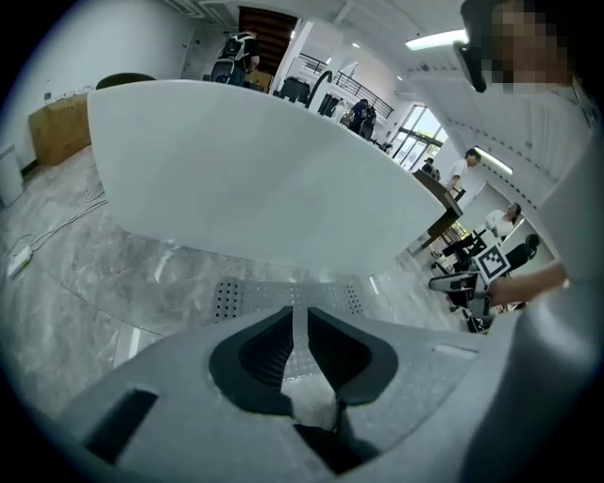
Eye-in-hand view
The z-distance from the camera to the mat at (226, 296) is 0.45 metres.
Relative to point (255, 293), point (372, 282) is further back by 0.30 metres.
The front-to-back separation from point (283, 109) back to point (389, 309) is 0.48 metres.
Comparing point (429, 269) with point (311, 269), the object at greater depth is point (429, 269).
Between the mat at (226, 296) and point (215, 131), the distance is 0.50 metres.
